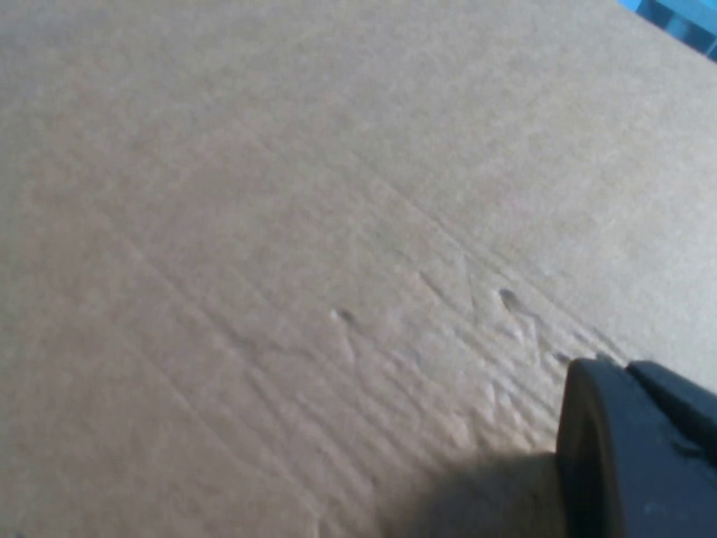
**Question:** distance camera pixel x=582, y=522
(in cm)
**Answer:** 10.3 cm, roughly.

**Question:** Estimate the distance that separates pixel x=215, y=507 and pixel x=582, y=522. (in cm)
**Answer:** That's roughly 5.5 cm.

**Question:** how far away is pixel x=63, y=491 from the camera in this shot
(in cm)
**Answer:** 10.0 cm.

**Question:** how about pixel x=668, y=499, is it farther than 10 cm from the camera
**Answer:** No

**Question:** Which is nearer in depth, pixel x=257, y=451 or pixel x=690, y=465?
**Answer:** Should be pixel x=690, y=465.

